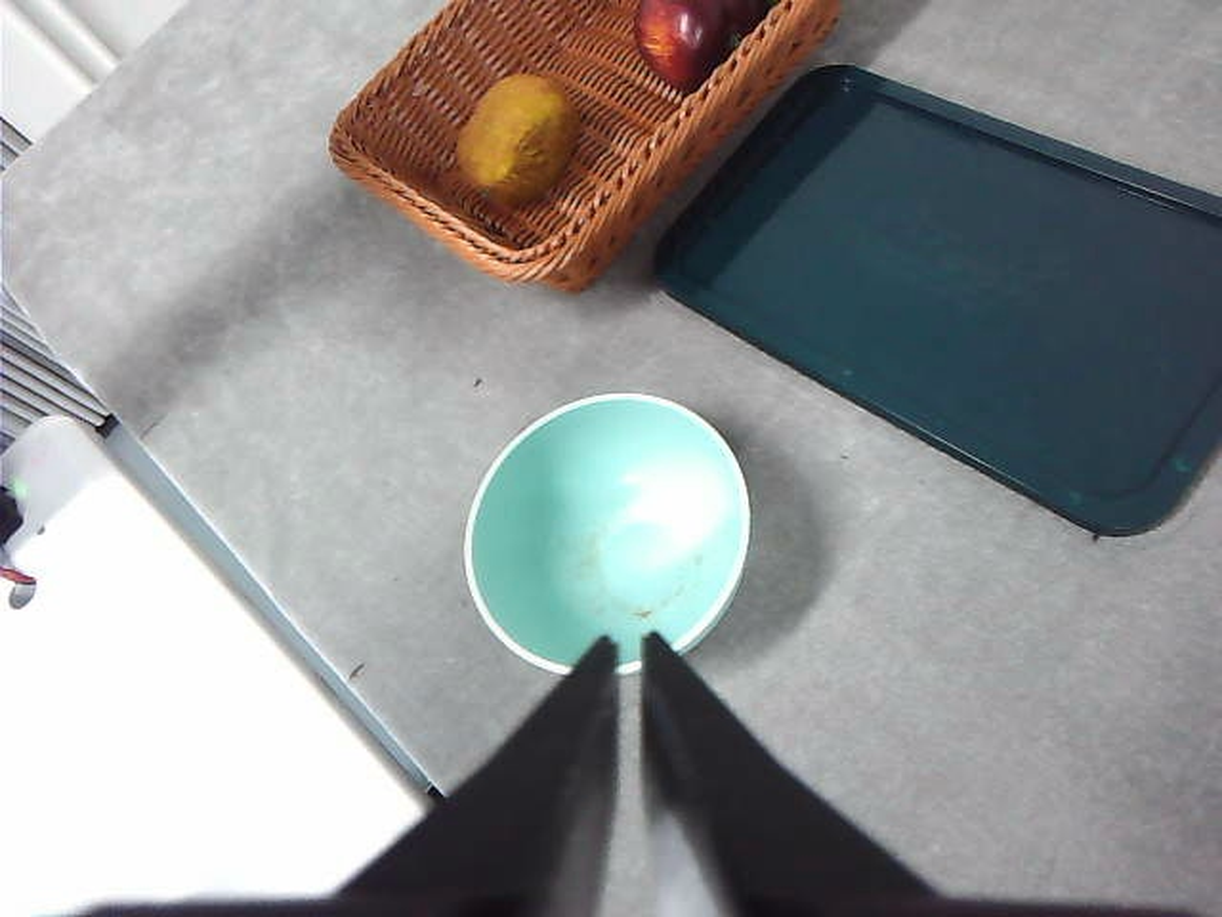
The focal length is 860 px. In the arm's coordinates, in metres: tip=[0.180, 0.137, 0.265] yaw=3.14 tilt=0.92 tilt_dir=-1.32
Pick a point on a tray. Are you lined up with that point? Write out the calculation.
Tray: at (1003, 287)
Going straight down, the gripper lands at: (824, 834)
Offset right in the picture ≈ 0.106 m
Offset up in the picture ≈ 0.225 m
Picture right, in the arm's axes = (cos(yaw), sin(yaw)) = (cos(3.14), sin(3.14)) = (-1.000, 0.002)
Picture up, in the arm's axes = (-sin(yaw), cos(yaw)) = (-0.002, -1.000)
Move = offset right × picture right + offset up × picture up = 0.106 × (-1.000, 0.002) + 0.225 × (-0.002, -1.000) = (-0.106, -0.225) m
Target = tip + move = (0.180, 0.137) + (-0.106, -0.225) = (0.074, -0.088) m
Length of the move = √((-0.106)² + (-0.225)²) = 0.249 m
Lined up (within 0.02 m)? 0.249 ≥ 0.02, so no
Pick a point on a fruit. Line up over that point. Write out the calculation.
Fruit: at (520, 134)
Going straight down, the gripper lands at: (824, 834)
Offset right in the picture ≈ -0.114 m
Offset up in the picture ≈ 0.334 m
Picture right, in the arm's axes = (cos(yaw), sin(yaw)) = (cos(3.14), sin(3.14)) = (-1.000, 0.002)
Picture up, in the arm's axes = (-sin(yaw), cos(yaw)) = (-0.002, -1.000)
Move = offset right × picture right + offset up × picture up = -0.114 × (-1.000, 0.002) + 0.334 × (-0.002, -1.000) = (0.113, -0.334) m
Target = tip + move = (0.180, 0.137) + (0.113, -0.334) = (0.293, -0.197) m
Length of the move = √(0.113² + (-0.334)²) = 0.353 m
Lined up before moving (within 0.02 m)? 0.353 ≥ 0.02, so no
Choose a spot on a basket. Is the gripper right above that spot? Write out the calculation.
Basket: at (604, 209)
Going straight down, the gripper lands at: (824, 834)
Offset right in the picture ≈ -0.065 m
Offset up in the picture ≈ 0.265 m
Picture right, in the arm's axes = (cos(yaw), sin(yaw)) = (cos(3.14), sin(3.14)) = (-1.000, 0.002)
Picture up, in the arm's axes = (-sin(yaw), cos(yaw)) = (-0.002, -1.000)
Move = offset right × picture right + offset up × picture up = -0.065 × (-1.000, 0.002) + 0.265 × (-0.002, -1.000) = (0.064, -0.265) m
Target = tip + move = (0.180, 0.137) + (0.064, -0.265) = (0.244, -0.128) m
Length of the move = √(0.064² + (-0.265)²) = 0.273 m
Lined up (within 0.02 m)? 0.273 ≥ 0.02, so no
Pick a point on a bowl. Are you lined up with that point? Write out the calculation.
Bowl: at (608, 524)
Going straight down, the gripper lands at: (824, 834)
Offset right in the picture ≈ -0.084 m
Offset up in the picture ≈ 0.135 m
Picture right, in the arm's axes = (cos(yaw), sin(yaw)) = (cos(3.14), sin(3.14)) = (-1.000, 0.002)
Picture up, in the arm's axes = (-sin(yaw), cos(yaw)) = (-0.002, -1.000)
Move = offset right × picture right + offset up × picture up = -0.084 × (-1.000, 0.002) + 0.135 × (-0.002, -1.000) = (0.084, -0.135) m
Target = tip + move = (0.180, 0.137) + (0.084, -0.135) = (0.264, 0.002) m
Length of the move = √(0.084² + (-0.135)²) = 0.159 m
Lined up (within 0.02 m)? 0.159 ≥ 0.02, so no
